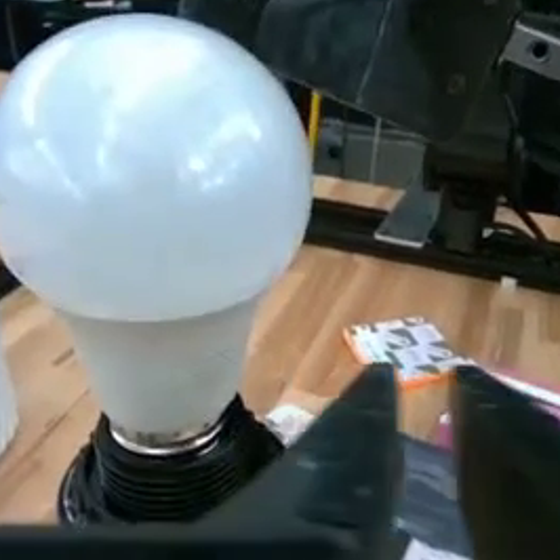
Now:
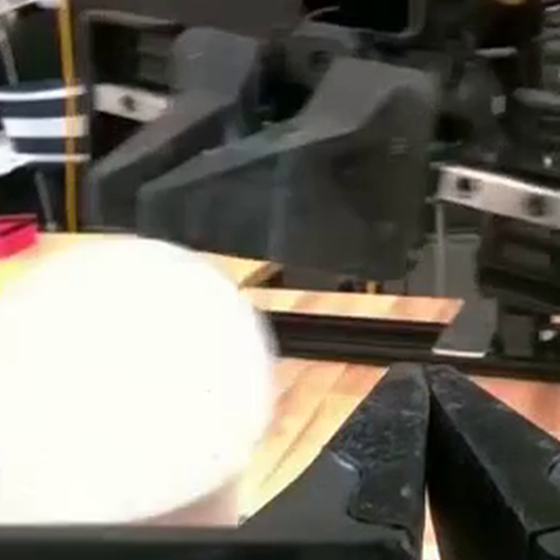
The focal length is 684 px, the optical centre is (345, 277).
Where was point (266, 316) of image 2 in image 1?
hidden
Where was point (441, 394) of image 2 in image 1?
on the gripper
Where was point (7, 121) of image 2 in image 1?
out of view
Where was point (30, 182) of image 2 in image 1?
out of view
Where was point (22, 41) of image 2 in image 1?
out of view
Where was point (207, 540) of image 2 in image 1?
on the gripper
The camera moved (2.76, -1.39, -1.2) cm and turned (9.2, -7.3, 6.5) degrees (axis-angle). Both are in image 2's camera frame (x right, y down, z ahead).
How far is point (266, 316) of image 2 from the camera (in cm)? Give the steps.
Match in image 1: hidden, so can't triangulate
Estimated depth ≈ 84.2 cm
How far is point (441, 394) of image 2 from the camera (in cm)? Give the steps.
Match in image 1: it moves with the camera, so can't triangulate
Estimated depth ≈ 9.1 cm
